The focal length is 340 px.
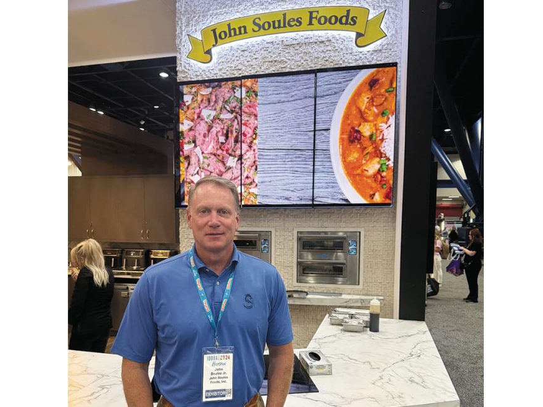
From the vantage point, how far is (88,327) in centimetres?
316

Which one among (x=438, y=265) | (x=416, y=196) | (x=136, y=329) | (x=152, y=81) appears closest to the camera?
(x=136, y=329)

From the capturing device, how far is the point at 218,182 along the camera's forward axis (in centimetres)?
139

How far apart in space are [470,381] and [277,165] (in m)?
3.07

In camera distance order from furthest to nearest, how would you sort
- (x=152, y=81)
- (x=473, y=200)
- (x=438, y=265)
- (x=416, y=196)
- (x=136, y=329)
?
(x=473, y=200) > (x=438, y=265) > (x=152, y=81) > (x=416, y=196) > (x=136, y=329)

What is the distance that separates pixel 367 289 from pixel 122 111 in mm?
6145

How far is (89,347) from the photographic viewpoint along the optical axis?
3206 millimetres

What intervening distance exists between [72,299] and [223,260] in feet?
8.25

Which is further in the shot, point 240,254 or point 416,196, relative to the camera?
point 416,196

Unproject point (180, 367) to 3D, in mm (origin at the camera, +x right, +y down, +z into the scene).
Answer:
(-338, 609, 1259)

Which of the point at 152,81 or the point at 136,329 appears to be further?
the point at 152,81

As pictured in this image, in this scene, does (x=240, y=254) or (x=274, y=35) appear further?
(x=274, y=35)

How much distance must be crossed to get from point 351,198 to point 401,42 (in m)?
1.44

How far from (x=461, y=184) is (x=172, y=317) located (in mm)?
14132

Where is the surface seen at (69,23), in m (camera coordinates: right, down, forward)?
(-2.21, -1.98, 3.74)

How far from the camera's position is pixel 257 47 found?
3252mm

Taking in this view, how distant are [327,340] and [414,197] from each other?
139cm

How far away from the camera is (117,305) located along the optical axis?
5506mm

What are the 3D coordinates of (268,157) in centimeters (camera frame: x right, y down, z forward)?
(-3, -43, 315)

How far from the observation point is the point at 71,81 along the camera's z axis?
17.5ft

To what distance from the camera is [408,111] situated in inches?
112

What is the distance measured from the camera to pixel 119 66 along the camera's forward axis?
16.0 feet

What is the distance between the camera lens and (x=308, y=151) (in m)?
3.06
